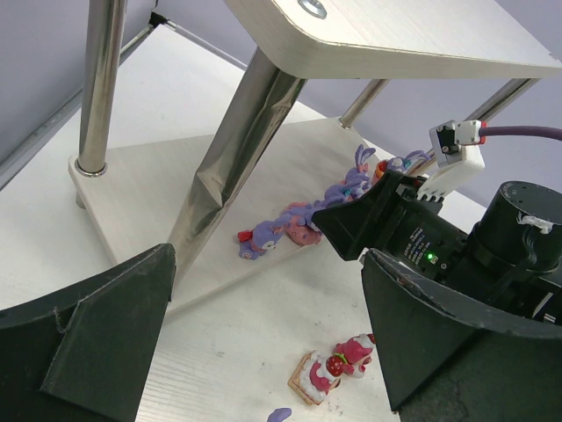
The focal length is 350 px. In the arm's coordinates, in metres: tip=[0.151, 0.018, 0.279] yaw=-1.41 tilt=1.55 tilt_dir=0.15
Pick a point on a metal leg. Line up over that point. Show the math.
Metal leg: at (264, 98)
Where the gripper would land: (150, 381)
Offset right in the picture ≈ -0.022 m (measured parallel to the ground, though from here the point appears right of the landing spot)
Offset up in the picture ≈ 0.048 m
Picture right, in the arm's axes = (cos(yaw), sin(yaw)) = (cos(-1.41), sin(-1.41)) = (0.160, -0.987)
Picture up, in the arm's axes = (-sin(yaw), cos(yaw)) = (0.987, 0.160)
Move = offset right × picture right + offset up × picture up = -0.022 × (0.160, -0.987) + 0.048 × (0.987, 0.160) = (0.044, 0.029) m
Goal = tip + move = (0.151, 0.018) + (0.044, 0.029) = (0.195, 0.047) m
Length of the move = √(0.044² + 0.029²) = 0.053 m
Lined up before moving (within 0.02 m)? 0.053 ≥ 0.02, so no
